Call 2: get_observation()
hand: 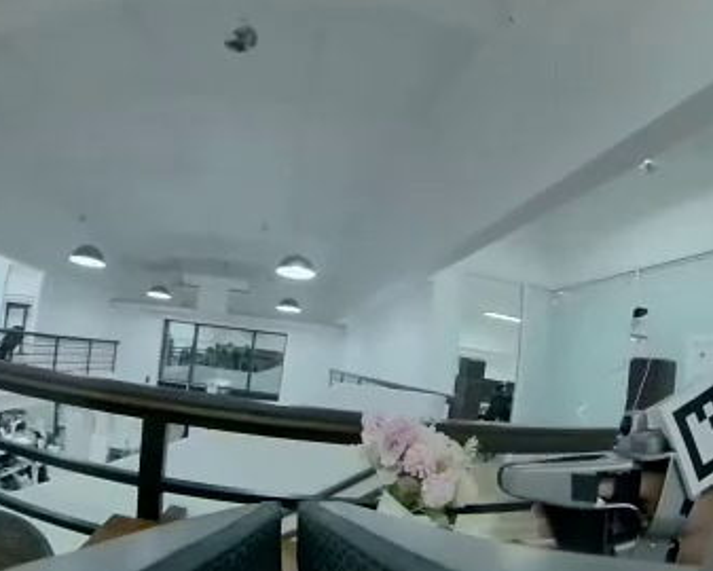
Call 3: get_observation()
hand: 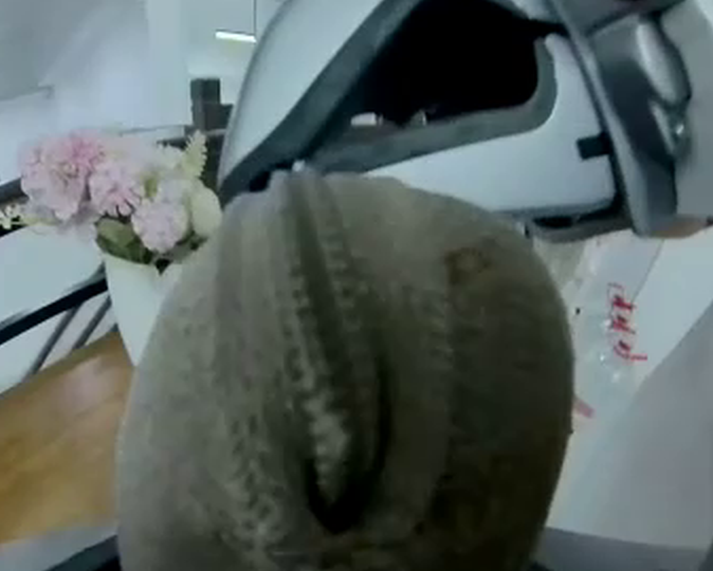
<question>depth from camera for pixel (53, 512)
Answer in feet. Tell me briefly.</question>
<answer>Somewhere near 0.6 ft.</answer>
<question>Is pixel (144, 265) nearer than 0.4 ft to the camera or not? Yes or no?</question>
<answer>no</answer>
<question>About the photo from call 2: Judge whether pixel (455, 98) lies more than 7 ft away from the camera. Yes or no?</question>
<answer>yes</answer>
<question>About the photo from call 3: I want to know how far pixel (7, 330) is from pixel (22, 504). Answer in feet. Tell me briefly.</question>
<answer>1.1 ft</answer>
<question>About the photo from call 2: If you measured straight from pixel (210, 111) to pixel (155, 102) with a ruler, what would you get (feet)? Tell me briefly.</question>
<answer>Approximately 1.8 ft.</answer>
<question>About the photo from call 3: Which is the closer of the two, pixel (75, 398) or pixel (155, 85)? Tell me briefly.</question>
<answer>Pixel (75, 398) is closer.</answer>
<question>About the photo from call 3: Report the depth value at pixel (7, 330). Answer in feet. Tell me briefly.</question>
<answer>That's 1.1 ft.</answer>
